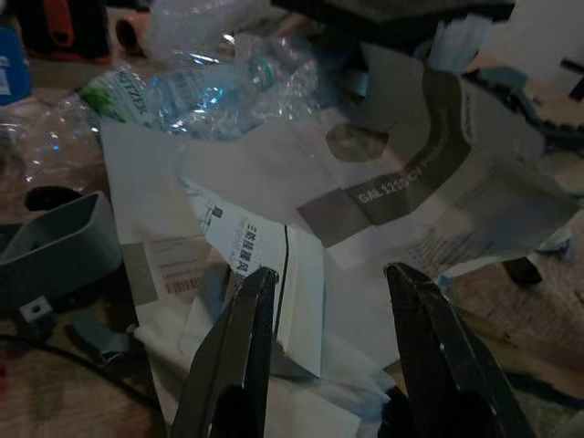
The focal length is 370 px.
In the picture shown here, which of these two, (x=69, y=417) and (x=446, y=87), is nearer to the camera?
(x=69, y=417)

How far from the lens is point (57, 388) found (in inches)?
6.59

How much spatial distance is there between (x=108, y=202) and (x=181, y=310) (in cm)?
7.5

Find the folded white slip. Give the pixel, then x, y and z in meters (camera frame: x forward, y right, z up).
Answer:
(304, 297), at (0.180, 0.003, -0.037)

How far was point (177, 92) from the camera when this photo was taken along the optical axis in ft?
0.934

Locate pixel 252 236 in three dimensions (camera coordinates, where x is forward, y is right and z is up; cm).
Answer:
(18.4, -2.2, -0.8)

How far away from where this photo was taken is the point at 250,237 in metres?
0.183

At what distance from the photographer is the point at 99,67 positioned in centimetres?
38.8

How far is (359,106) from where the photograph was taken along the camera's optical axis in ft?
1.093

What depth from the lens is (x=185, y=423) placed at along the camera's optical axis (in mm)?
62

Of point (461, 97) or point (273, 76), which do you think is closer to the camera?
point (461, 97)

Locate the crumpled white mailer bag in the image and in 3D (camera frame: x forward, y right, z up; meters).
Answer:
(429, 163), at (0.265, 0.094, 0.040)

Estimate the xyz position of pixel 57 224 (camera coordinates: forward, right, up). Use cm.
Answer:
(19.5, -12.8, -0.2)

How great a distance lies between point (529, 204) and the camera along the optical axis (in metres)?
0.204

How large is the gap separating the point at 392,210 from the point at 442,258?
5.1 centimetres

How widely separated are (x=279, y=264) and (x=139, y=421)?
9.4 centimetres

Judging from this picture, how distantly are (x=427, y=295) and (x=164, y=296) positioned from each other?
134 mm

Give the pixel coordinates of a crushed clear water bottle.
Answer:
(182,87)

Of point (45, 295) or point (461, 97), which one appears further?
point (461, 97)

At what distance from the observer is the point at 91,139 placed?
245 mm
